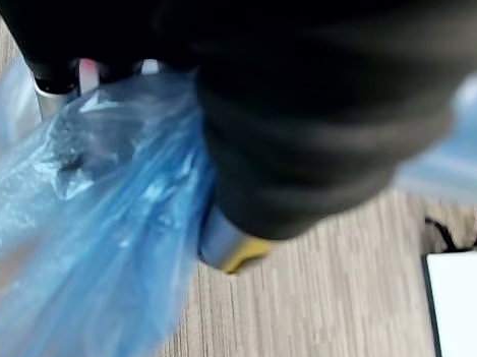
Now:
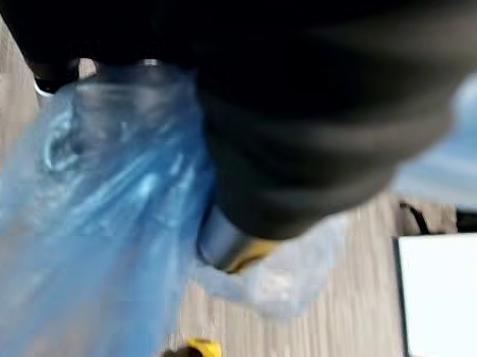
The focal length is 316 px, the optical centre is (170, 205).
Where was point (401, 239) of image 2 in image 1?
[429, 257]
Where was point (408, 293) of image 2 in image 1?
[439, 311]
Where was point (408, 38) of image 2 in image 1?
on the gripper
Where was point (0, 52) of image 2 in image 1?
hidden
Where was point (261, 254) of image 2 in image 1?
on the gripper
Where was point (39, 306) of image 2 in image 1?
out of view
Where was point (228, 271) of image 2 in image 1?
on the gripper
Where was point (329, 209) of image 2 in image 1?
on the gripper
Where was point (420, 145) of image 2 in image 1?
on the gripper
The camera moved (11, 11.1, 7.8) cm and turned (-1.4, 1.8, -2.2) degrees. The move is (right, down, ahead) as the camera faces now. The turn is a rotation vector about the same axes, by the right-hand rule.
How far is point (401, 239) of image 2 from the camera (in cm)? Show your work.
Same point in image 1: (429, 257)
Lens distortion: small
Corrected for the turn = (429, 257) rotated by (1.4, -1.8, 2.2) degrees = (410, 257)
Shift in y = 257 - 239 = 18 px
Pixels from centre = 257 - 205 = 52 px
Depth = (focal length * move down - pixels from centre * move ahead) / shift = (316 * 11.1 - 52 * 7.8) / 18 = (3507.6 - 405.6) / 18 = 3102 / 18 = 172.3 cm
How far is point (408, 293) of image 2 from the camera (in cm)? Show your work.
Same point in image 1: (439, 311)
Lens distortion: small
Corrected for the turn = (439, 311) rotated by (1.4, -1.8, 2.2) degrees = (416, 310)
Shift in y = 310 - 293 = 17 px
Pixels from centre = 310 - 205 = 105 px
Depth = (focal length * move down - pixels from centre * move ahead) / shift = (316 * 11.1 - 105 * 7.8) / 17 = (3507.6 - 819) / 17 = 2688.6 / 17 = 158.2 cm
